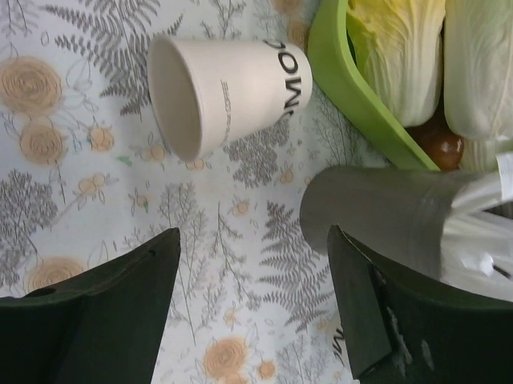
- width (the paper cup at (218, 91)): 0.07 metres.
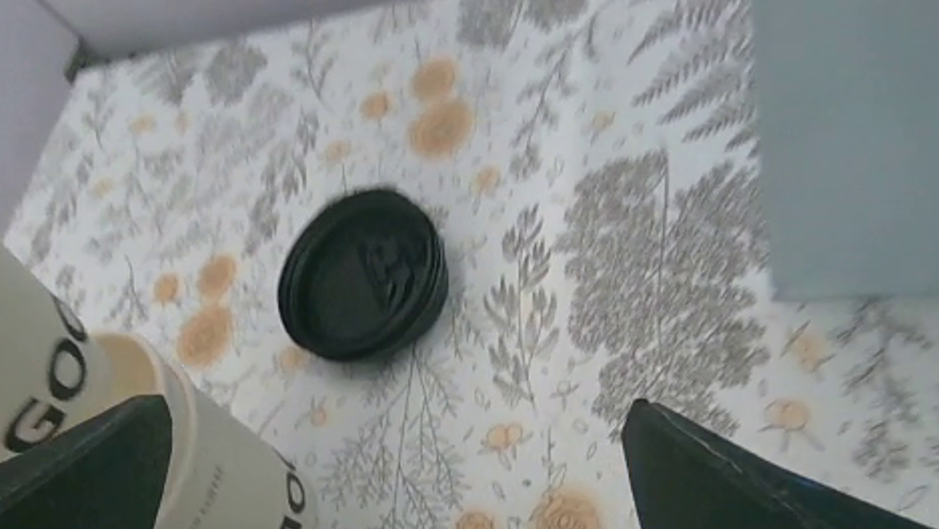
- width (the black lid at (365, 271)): 0.09 metres.
